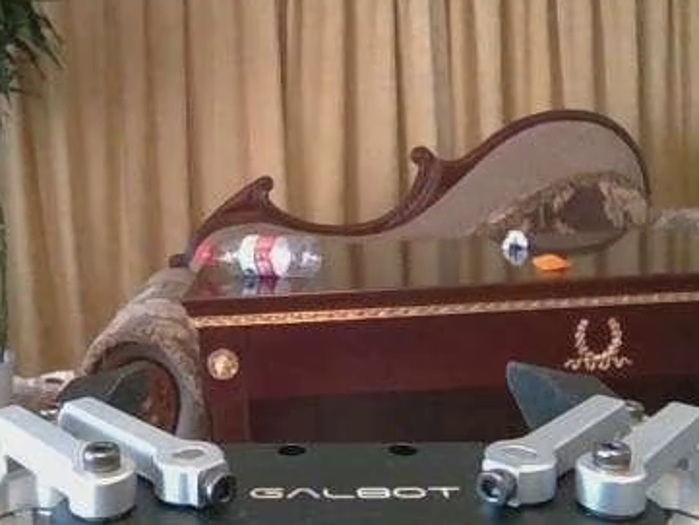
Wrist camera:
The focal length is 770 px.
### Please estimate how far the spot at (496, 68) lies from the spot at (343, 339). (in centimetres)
Around 240 centimetres, point to point.

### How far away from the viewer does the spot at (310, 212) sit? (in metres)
Approximately 3.23 metres.

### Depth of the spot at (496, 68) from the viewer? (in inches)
127 inches.

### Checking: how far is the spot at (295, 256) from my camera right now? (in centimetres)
116 centimetres, roughly.

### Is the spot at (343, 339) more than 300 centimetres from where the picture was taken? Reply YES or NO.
NO

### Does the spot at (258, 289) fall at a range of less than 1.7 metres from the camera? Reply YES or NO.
YES

